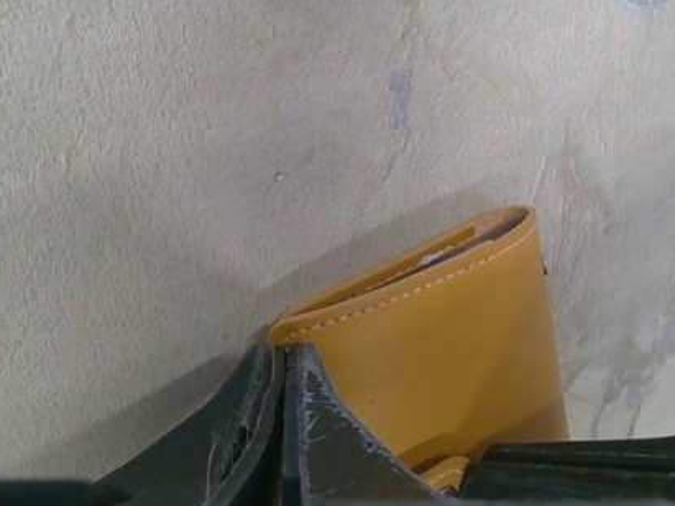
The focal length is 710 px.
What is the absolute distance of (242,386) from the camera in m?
0.11

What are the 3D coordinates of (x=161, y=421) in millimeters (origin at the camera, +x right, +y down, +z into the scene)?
(-38, 36, 150)

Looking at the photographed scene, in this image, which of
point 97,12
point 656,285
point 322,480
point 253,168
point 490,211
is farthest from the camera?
point 656,285

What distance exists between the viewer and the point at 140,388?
146 millimetres

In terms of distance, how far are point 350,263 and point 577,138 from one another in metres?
0.08

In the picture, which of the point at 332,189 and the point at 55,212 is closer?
the point at 55,212

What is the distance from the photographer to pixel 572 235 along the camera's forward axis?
20.3cm

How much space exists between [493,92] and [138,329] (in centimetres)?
10.3

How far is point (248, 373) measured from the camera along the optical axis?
12.1 centimetres

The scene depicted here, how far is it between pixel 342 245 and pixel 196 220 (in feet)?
0.12

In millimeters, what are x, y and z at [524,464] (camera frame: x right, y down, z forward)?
(42, 47, 160)

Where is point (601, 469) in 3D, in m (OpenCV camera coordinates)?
(0.054, 0.044, 0.146)

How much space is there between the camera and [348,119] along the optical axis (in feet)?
0.52

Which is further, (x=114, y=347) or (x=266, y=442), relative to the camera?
(x=114, y=347)

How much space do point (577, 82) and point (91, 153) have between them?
129mm

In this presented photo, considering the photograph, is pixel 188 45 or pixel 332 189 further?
pixel 332 189

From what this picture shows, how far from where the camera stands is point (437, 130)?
17.1 centimetres

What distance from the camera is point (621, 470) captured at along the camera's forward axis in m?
0.14

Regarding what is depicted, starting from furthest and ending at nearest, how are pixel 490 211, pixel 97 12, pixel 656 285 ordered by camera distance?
1. pixel 656 285
2. pixel 490 211
3. pixel 97 12

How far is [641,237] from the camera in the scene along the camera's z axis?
219 millimetres

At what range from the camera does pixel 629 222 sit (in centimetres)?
21.4

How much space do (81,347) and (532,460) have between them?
10.1cm

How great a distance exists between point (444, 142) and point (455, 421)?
67mm
